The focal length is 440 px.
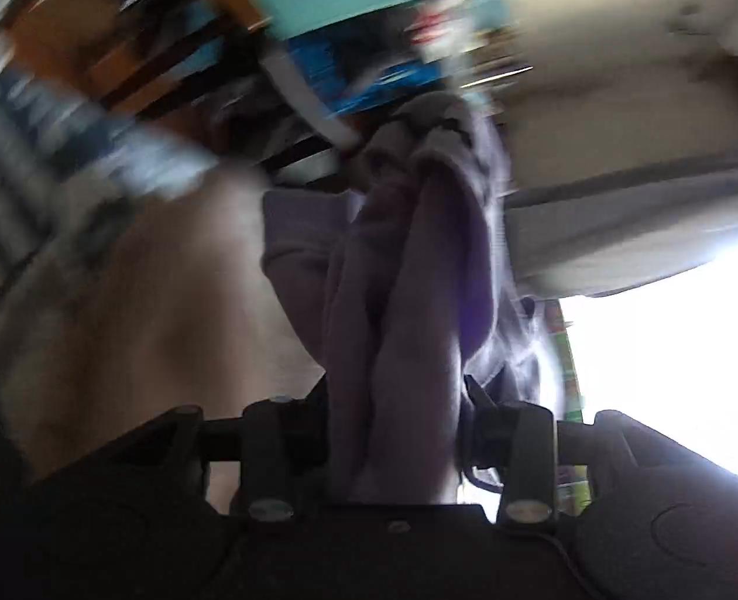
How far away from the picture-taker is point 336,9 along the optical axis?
69.2 centimetres

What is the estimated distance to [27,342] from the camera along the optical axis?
0.157 m

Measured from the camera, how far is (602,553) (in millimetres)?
47

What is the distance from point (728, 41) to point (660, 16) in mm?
571

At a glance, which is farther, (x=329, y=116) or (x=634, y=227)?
(x=634, y=227)

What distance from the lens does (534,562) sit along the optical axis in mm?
49

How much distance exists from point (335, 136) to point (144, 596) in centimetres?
109.8

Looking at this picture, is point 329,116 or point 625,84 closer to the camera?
point 329,116

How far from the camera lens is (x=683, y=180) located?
1510mm

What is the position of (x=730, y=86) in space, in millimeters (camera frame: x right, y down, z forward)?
(1870, -1105, 1476)

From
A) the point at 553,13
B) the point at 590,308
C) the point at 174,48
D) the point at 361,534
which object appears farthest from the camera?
the point at 590,308

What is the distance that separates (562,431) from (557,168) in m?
1.976

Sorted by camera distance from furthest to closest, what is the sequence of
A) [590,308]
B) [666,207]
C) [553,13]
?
[590,308], [666,207], [553,13]

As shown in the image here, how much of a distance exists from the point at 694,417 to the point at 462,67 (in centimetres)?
187.2

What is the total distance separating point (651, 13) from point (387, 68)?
139.7cm

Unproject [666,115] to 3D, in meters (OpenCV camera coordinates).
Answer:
(1.421, -0.881, 1.602)

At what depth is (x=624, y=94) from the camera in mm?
1698

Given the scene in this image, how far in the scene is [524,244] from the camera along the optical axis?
178.1cm

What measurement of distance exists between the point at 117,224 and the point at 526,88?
2.090 meters

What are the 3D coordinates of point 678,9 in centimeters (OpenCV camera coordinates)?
(128.8, -122.7, 117.8)

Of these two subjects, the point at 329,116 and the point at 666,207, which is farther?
the point at 666,207

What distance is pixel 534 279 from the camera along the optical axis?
70.31 inches

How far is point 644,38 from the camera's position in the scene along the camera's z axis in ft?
4.678
